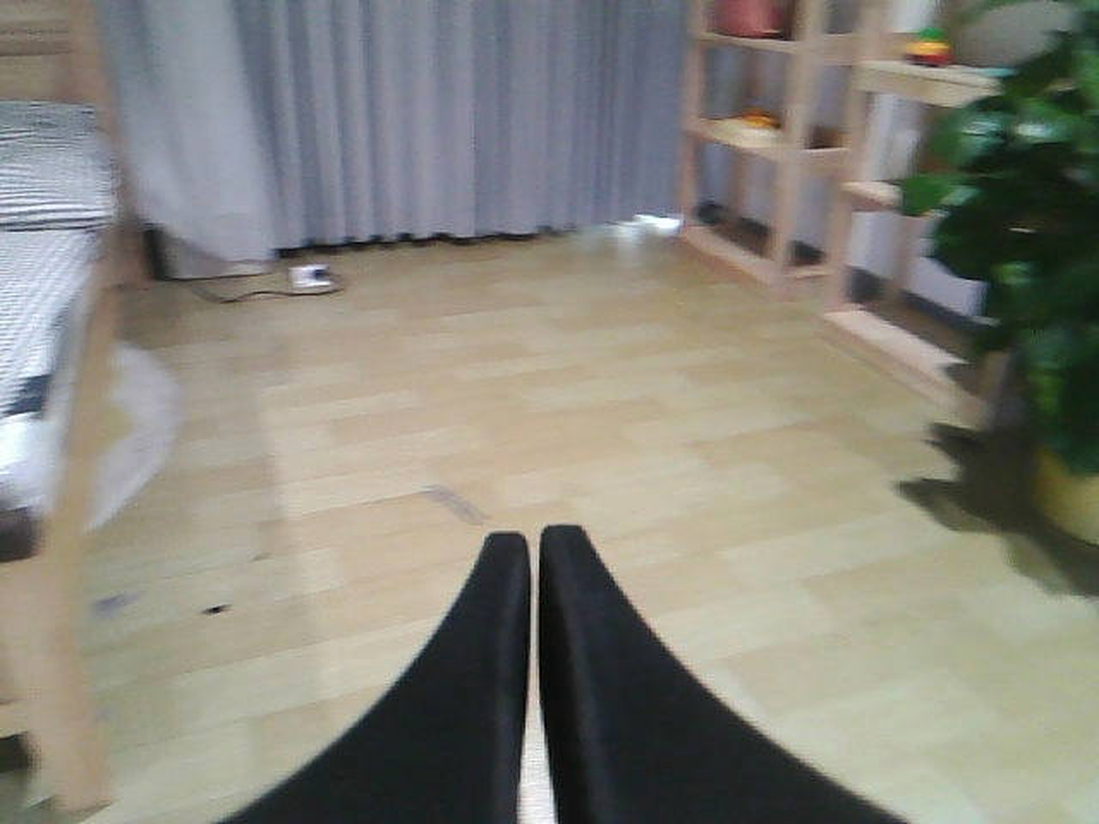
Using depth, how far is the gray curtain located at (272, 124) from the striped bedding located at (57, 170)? 113 cm
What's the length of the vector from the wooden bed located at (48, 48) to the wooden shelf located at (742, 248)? 234 cm
